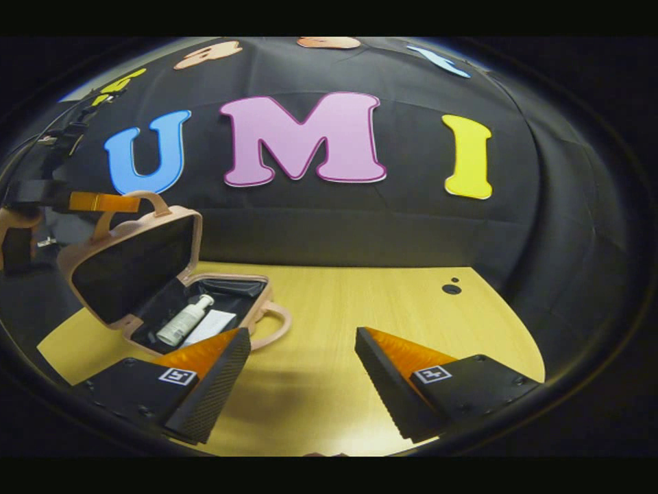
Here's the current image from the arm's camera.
Report the depth value at the flat white packet.
345 mm.
At which pixel can you see the table, and how far away, in millimeters?
(338,309), 444 mm
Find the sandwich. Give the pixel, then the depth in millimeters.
No sandwich in view, so I can't say.
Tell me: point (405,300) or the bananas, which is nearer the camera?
I'd need a view that shows the bananas, and this one doesn't.
